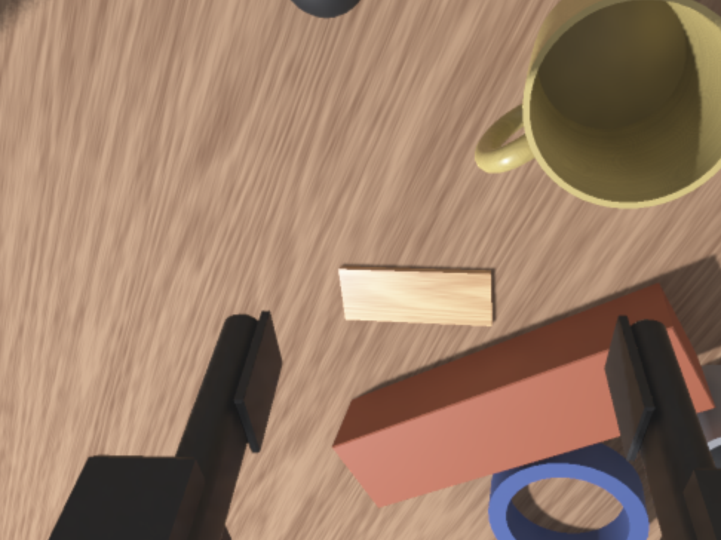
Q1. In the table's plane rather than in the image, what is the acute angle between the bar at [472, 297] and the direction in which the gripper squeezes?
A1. Roughly 4 degrees.

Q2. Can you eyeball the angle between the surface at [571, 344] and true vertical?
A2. Roughly 0 degrees.

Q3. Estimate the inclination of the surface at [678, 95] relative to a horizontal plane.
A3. Roughly 87 degrees.

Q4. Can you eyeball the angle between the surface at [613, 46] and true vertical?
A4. Roughly 90 degrees.

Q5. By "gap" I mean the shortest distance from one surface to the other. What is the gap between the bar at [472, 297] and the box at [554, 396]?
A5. Roughly 1.4 cm.

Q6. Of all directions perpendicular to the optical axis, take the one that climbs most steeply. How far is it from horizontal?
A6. Roughly 33 degrees.

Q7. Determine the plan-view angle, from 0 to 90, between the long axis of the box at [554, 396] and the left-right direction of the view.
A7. Roughly 34 degrees.

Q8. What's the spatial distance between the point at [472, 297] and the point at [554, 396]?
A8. Roughly 7.0 cm.

